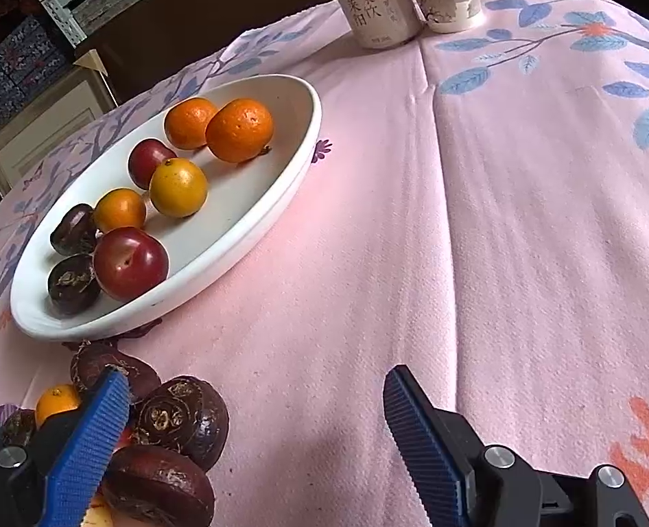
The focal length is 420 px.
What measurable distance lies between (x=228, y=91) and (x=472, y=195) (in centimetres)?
23.8

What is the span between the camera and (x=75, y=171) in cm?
47.5

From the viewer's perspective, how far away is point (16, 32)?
1.00 m

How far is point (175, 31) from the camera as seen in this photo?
1.02 meters

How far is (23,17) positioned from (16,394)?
1523mm

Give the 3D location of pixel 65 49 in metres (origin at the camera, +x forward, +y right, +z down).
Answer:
(1.071, -0.826, -0.719)

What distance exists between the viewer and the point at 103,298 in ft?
0.77

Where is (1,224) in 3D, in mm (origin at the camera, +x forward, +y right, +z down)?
(494, -478, -59)

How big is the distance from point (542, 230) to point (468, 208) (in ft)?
0.12

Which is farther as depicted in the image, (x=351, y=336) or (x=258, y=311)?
(x=258, y=311)

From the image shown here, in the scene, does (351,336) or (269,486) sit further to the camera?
(351,336)

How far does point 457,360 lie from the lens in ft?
0.46

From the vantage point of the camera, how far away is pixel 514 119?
0.20 meters

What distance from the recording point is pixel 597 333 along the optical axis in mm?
121

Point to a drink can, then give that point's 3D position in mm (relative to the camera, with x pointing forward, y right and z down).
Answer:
(369, 1), at (308, 46, -220)

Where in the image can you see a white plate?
[290, 152]

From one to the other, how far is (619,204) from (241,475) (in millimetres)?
184

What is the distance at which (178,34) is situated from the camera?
1028 mm

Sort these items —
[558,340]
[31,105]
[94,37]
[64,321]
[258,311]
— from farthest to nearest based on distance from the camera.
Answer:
[31,105]
[94,37]
[64,321]
[258,311]
[558,340]
